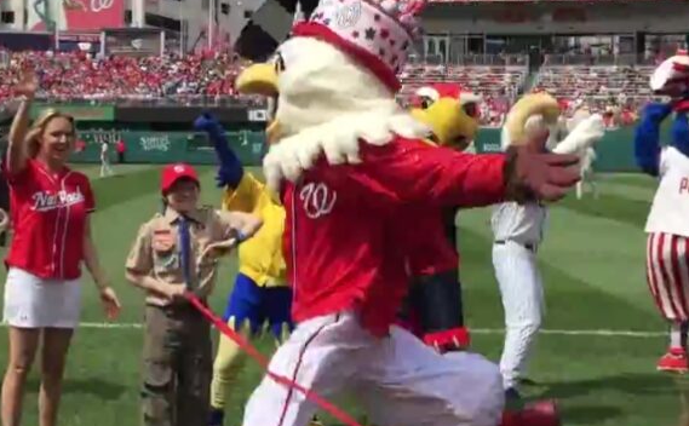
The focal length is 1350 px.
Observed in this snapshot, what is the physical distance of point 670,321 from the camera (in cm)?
940

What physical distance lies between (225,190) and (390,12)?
262 cm

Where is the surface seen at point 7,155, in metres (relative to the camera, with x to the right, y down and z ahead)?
(-1.60, -0.27, 6.49)

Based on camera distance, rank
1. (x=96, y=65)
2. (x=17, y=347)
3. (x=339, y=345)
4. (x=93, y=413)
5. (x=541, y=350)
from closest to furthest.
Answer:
(x=339, y=345) < (x=17, y=347) < (x=93, y=413) < (x=541, y=350) < (x=96, y=65)

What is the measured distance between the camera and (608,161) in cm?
3711

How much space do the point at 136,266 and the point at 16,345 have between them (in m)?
0.67

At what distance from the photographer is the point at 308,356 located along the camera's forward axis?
4703 millimetres

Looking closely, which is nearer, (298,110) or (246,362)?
(298,110)

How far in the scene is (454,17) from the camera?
60.1 metres

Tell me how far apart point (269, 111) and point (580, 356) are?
4.97m

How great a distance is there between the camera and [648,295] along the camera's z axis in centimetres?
1329

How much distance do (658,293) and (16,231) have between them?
4.51 m

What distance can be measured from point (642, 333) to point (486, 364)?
6344 millimetres

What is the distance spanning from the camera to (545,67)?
57.5 metres

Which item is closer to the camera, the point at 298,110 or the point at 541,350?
the point at 298,110

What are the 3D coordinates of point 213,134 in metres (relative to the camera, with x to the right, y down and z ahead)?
(-0.62, -0.37, 6.44)

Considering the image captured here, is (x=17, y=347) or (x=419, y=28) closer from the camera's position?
(x=419, y=28)

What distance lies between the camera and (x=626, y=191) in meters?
28.9

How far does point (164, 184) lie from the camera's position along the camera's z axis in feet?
21.3

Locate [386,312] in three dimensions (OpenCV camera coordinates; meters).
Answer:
(0.15, 0.36, 4.84)

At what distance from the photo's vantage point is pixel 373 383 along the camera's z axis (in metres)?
4.90

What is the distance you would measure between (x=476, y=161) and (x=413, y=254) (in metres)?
0.77

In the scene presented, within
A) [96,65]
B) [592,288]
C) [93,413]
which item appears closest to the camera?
[93,413]
